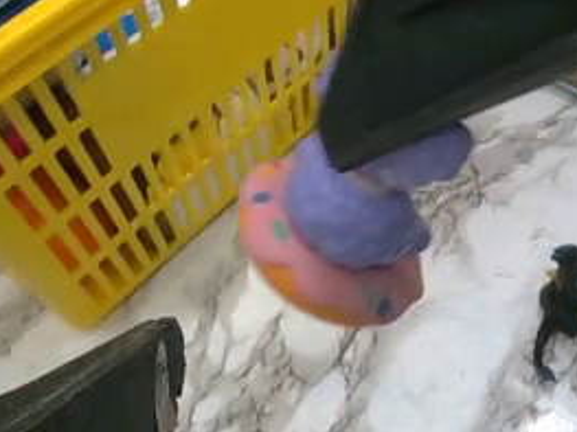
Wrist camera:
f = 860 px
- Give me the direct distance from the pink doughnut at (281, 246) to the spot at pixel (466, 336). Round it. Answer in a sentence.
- The vector from the pink doughnut at (281, 246) to the spot at pixel (466, 336) has a length of 13 inches.
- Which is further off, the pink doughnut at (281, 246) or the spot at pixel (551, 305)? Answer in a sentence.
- Of the pair the pink doughnut at (281, 246) and the spot at pixel (551, 305), the one farther out is the spot at pixel (551, 305).
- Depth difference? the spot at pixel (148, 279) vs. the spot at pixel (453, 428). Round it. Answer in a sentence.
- How much farther the spot at pixel (148, 279) is than the spot at pixel (453, 428) from the camera: 4 inches.
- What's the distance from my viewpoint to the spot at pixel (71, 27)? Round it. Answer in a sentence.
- From where the picture was taken, the spot at pixel (71, 27) is about 16 inches away.
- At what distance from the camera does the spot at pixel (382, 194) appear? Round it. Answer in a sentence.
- The spot at pixel (382, 194) has a depth from the camera of 8 inches.
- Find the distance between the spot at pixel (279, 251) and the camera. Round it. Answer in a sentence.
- The range from the camera to the spot at pixel (279, 251) is 9 inches.
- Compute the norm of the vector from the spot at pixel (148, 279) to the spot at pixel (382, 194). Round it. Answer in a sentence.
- The straight-line distance between the spot at pixel (148, 279) and the spot at pixel (382, 194) is 16 inches.
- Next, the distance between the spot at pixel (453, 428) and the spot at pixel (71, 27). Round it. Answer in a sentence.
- The real-world distance between the spot at pixel (453, 428) and the spot at pixel (71, 27) is approximately 12 inches.
